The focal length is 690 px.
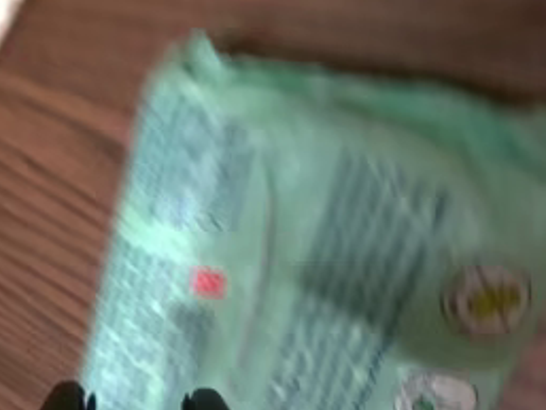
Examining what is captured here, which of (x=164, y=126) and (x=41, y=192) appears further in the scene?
(x=41, y=192)

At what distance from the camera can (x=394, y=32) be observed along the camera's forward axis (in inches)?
5.29

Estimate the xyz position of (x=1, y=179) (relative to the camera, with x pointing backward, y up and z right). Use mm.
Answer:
(-171, 6, -71)

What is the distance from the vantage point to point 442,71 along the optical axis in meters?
0.133

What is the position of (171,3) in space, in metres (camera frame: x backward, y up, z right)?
(-0.148, 0.044, -0.022)

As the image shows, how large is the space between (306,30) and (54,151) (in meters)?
0.069

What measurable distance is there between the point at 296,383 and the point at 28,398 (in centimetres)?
8.8

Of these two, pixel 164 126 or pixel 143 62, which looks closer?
pixel 164 126

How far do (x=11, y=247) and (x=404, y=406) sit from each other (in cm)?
10.5

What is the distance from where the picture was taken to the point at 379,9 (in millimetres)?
134

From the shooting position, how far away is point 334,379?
0.125 meters

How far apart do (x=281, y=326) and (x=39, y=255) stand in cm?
7.6

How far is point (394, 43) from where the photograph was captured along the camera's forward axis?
0.442ft

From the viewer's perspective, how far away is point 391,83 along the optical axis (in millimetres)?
136

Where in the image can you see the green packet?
(336, 258)

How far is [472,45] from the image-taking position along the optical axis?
0.427 feet

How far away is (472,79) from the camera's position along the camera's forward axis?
5.16 inches
